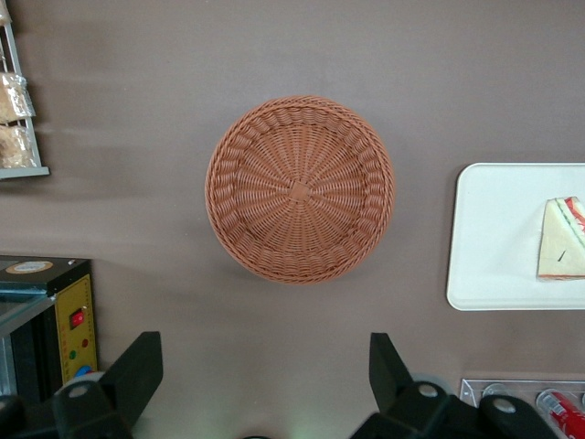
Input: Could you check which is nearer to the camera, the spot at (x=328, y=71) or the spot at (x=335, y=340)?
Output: spot at (x=328, y=71)
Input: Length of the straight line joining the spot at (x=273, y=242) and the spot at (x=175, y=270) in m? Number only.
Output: 0.19
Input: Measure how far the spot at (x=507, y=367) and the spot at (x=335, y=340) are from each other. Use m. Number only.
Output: 0.34
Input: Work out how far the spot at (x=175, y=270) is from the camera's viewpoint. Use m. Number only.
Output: 0.63
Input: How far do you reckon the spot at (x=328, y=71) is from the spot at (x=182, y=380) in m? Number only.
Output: 0.62
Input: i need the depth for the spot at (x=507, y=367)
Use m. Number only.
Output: 0.68
